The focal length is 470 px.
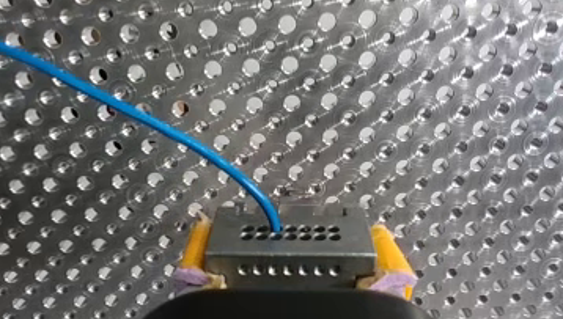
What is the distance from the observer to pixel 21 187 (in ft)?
0.902

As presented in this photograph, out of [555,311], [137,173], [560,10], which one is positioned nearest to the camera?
[560,10]

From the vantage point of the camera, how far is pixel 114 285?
11.64 inches

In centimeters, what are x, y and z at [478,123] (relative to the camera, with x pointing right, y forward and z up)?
(10.7, 25.6, 1.9)

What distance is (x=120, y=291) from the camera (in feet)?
0.975

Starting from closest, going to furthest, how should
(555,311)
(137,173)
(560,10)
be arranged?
1. (560,10)
2. (137,173)
3. (555,311)

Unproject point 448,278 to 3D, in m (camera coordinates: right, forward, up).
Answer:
(0.102, 0.288, -0.073)

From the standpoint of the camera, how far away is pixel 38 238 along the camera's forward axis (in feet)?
0.936

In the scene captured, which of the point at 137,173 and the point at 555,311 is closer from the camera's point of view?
the point at 137,173

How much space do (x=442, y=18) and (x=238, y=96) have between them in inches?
4.36

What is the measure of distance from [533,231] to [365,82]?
0.135 meters

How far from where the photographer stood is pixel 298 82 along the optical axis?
250 millimetres

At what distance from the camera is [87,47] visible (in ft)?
0.809

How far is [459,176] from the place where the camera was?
0.266 metres

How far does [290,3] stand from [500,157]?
0.141 metres

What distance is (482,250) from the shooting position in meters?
0.281

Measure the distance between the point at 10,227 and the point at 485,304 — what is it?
29.3 cm

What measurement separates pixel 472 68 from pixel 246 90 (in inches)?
4.64

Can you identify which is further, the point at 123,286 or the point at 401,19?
the point at 123,286

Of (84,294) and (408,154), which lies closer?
(408,154)

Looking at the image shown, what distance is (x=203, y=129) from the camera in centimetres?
26.2

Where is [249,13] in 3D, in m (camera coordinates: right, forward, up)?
(-0.016, 0.239, 0.073)

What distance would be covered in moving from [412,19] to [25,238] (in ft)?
0.829
